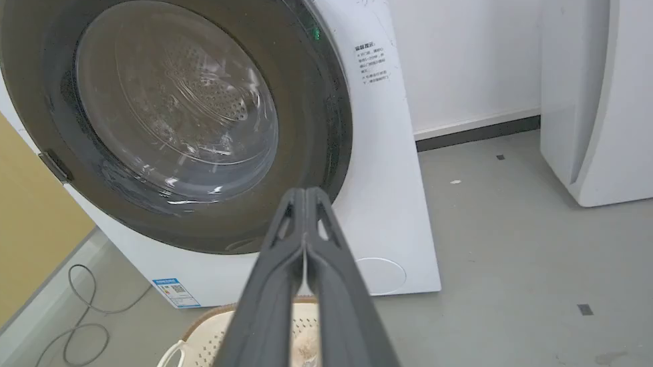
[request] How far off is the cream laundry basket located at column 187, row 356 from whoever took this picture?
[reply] About 54 cm from the camera.
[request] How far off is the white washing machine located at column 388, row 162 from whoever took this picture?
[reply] About 46 cm from the camera.
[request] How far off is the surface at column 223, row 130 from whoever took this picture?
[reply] About 50 cm from the camera.
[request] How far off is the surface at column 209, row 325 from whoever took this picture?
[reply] About 57 cm from the camera.
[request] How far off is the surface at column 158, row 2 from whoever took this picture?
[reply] About 35 cm from the camera.
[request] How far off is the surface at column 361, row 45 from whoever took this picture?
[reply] About 37 cm from the camera.
